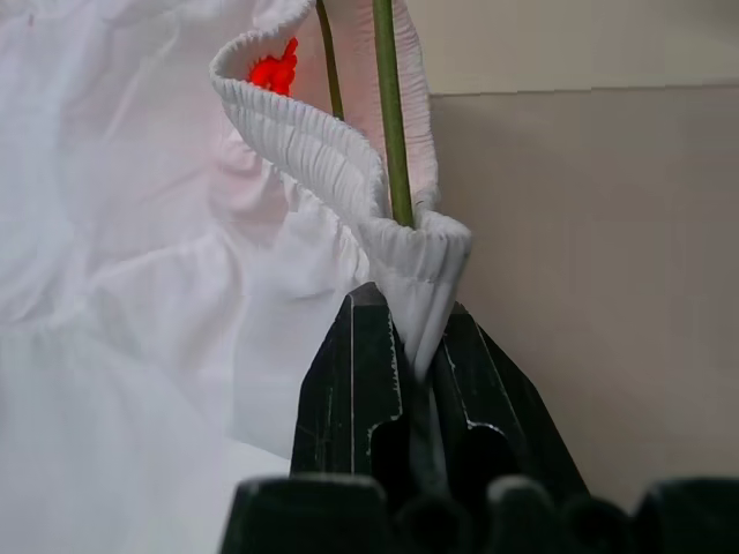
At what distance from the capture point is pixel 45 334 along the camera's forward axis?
0.219 meters

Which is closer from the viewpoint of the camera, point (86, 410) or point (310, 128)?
point (310, 128)

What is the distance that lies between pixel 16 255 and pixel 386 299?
0.268 meters

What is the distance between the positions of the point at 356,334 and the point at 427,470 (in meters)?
0.021

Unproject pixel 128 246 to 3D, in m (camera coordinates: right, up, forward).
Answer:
(-0.123, 0.016, 0.237)

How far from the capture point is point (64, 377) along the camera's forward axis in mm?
208

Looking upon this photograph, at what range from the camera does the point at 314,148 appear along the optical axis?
3.81 inches

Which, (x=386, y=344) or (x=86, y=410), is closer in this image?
(x=386, y=344)

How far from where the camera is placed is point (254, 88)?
0.104 meters

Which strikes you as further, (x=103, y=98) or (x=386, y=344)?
(x=103, y=98)

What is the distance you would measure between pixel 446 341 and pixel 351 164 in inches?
1.54

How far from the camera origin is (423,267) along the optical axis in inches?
2.51

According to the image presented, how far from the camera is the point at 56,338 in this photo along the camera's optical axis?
0.216 metres

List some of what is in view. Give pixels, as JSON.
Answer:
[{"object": "hanger", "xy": [392, 115]}]

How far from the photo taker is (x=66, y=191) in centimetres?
26.5

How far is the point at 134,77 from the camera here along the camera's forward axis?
0.302 metres

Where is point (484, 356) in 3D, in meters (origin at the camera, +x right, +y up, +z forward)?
(0.017, -0.011, 0.065)

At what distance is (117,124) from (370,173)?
27.4cm
